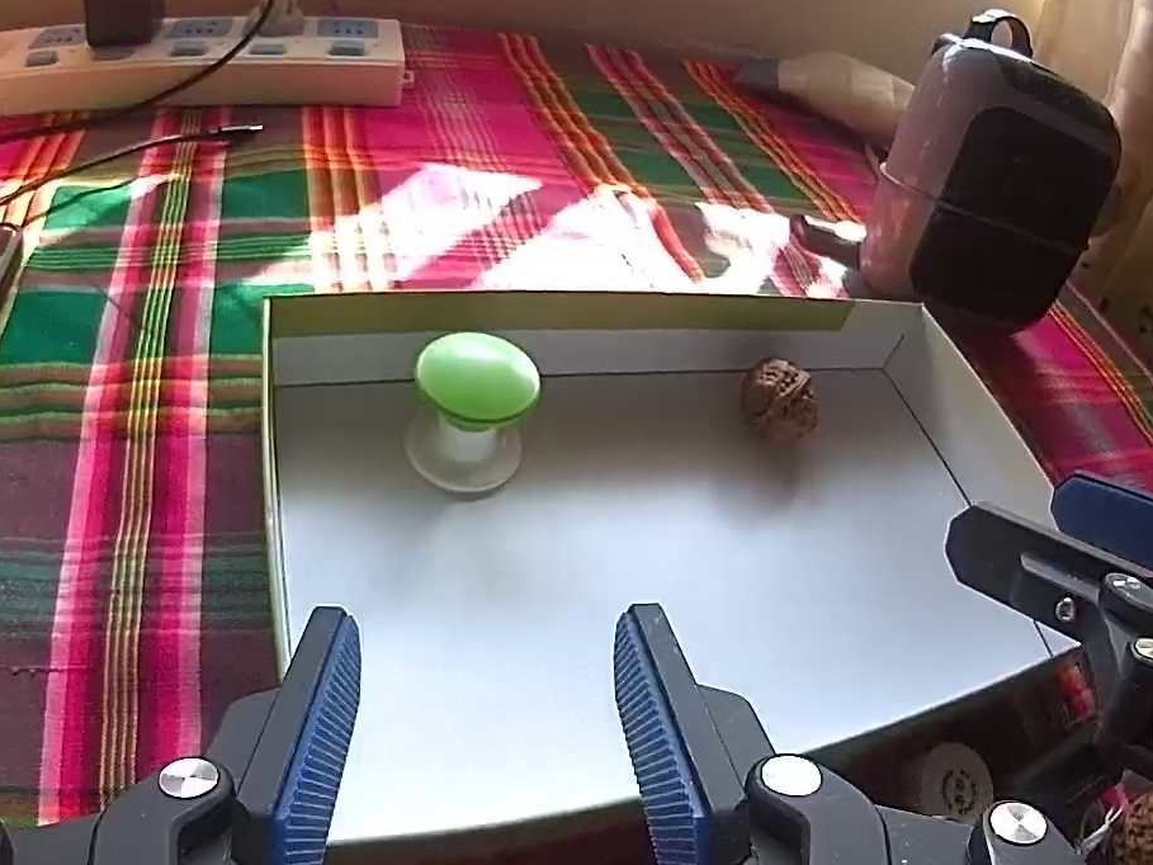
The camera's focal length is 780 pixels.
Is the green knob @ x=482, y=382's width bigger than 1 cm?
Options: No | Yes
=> Yes
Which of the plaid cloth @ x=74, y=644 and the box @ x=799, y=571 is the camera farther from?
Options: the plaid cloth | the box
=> the box
